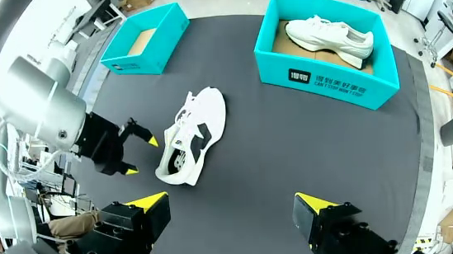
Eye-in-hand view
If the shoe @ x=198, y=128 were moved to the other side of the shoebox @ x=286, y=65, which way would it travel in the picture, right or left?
right
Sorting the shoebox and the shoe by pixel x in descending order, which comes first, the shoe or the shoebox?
the shoebox
